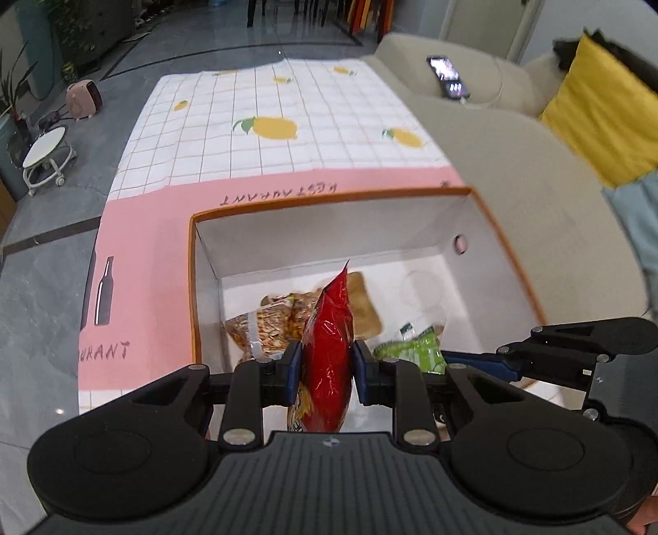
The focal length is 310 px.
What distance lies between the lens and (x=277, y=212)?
0.897 ft

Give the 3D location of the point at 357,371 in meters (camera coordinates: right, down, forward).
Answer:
(0.011, 0.038, 0.118)

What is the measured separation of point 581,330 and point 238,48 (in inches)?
99.03

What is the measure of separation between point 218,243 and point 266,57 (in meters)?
2.024

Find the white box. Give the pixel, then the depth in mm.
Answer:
(329, 239), 331 mm

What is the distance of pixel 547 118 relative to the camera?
71.9cm

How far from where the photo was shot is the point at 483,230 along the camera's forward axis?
30.2 cm

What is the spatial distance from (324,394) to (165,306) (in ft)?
0.879

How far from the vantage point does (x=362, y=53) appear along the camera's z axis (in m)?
1.872

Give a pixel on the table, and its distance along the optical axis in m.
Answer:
[140,255], 0.342 m

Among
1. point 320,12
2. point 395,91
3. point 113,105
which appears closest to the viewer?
point 395,91

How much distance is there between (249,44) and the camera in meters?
1.817

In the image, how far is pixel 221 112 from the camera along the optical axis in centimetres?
52.2

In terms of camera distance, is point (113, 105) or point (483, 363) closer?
point (483, 363)

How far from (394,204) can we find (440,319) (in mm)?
145

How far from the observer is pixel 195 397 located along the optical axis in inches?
3.03

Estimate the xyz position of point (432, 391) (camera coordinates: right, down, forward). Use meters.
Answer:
(0.033, 0.038, 0.091)

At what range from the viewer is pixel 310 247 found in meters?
0.335

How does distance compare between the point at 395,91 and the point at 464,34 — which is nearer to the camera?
the point at 395,91
